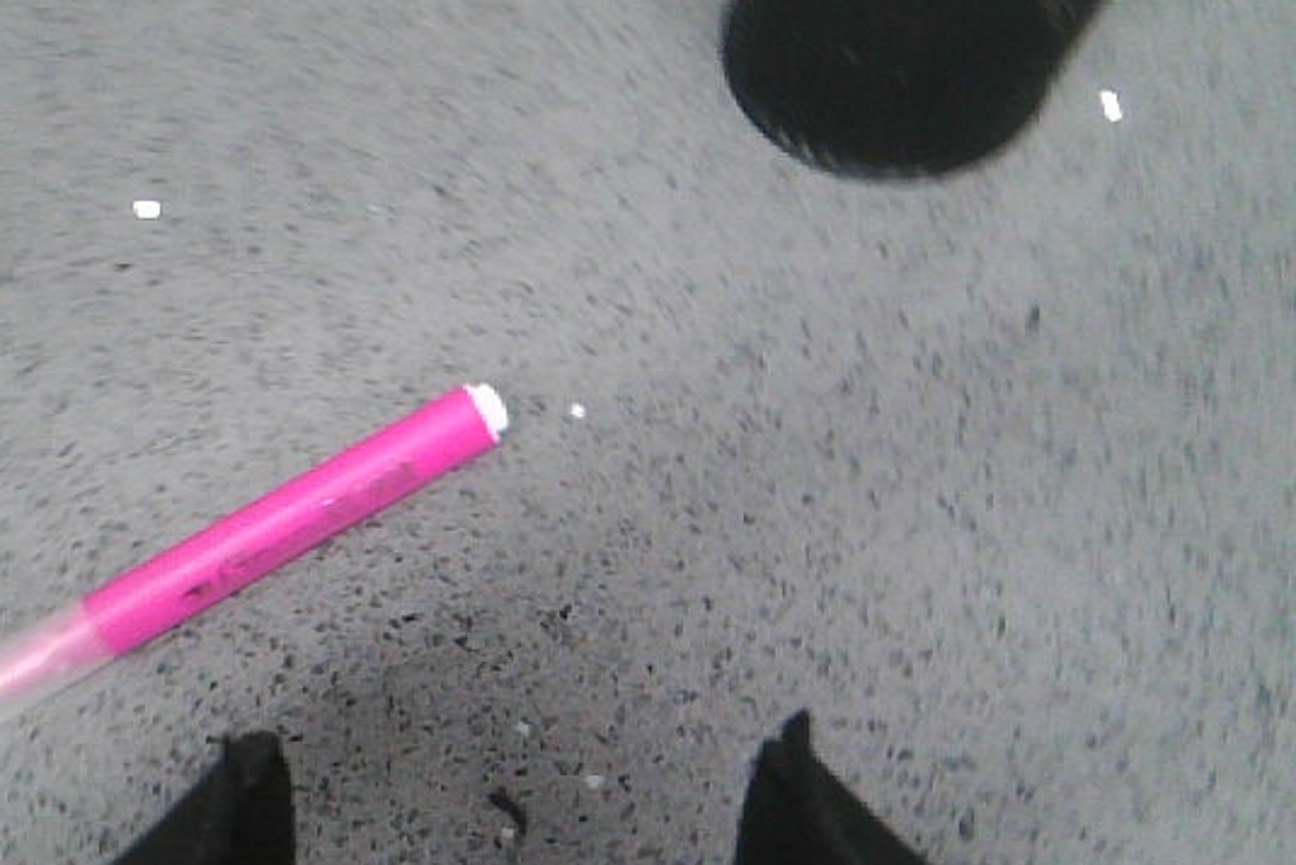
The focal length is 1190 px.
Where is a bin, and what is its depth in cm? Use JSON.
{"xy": [904, 42], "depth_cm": 25.3}
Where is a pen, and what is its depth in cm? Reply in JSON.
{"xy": [267, 539], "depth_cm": 25.2}
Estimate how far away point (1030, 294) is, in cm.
28.1
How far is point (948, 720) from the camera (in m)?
0.249
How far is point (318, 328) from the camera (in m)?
0.283
